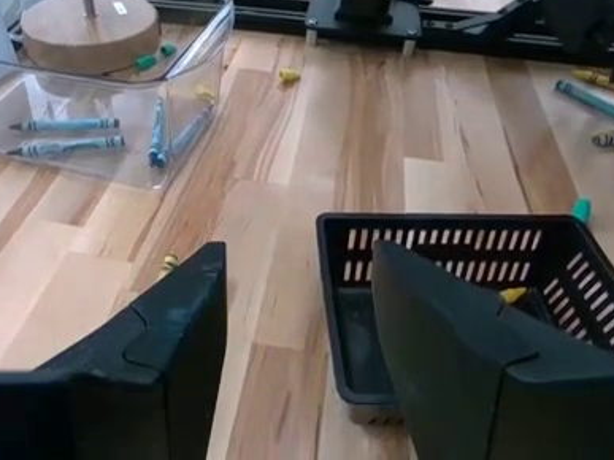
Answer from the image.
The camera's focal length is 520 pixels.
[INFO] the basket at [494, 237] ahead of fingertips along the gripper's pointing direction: 0.18 meters
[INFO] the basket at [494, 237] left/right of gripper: right
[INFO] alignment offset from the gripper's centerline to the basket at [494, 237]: right: 0.13 meters, down: 0.08 meters
